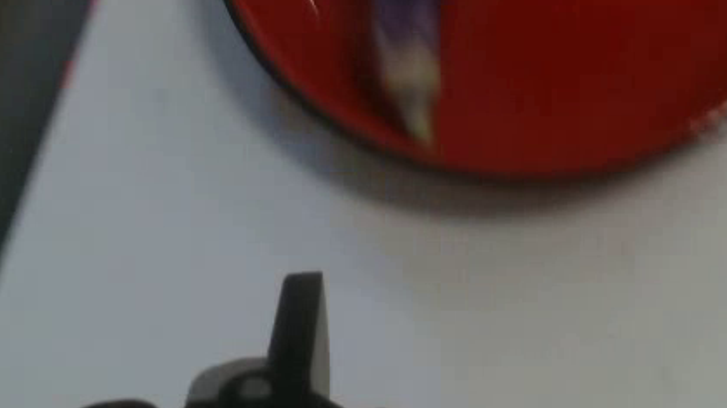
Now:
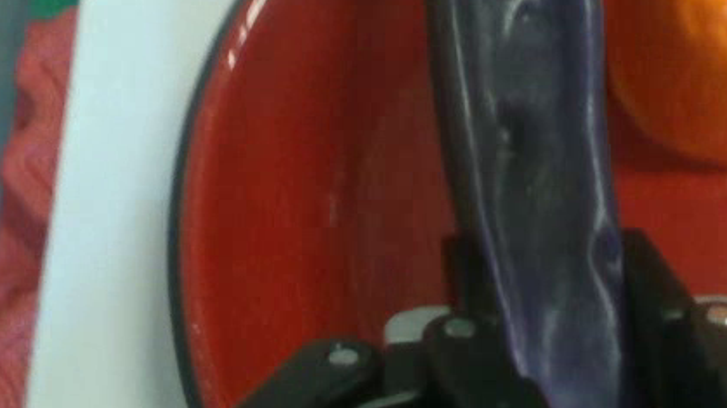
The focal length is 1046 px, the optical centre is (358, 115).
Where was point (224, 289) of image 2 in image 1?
out of view
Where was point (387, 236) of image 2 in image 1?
out of view
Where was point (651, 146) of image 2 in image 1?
out of view
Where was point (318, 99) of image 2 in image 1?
out of view
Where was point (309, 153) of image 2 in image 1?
out of view
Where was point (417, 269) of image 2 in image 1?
out of view
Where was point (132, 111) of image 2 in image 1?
out of view
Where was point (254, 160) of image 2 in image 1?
out of view
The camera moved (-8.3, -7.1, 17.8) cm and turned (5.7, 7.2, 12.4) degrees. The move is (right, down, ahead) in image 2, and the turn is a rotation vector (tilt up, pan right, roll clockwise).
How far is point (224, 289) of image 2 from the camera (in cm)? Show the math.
In image 1: out of view, so can't triangulate
Depth by eye ≈ 23.4 cm
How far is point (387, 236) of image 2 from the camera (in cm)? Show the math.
In image 1: out of view, so can't triangulate
Depth by eye ≈ 25.9 cm
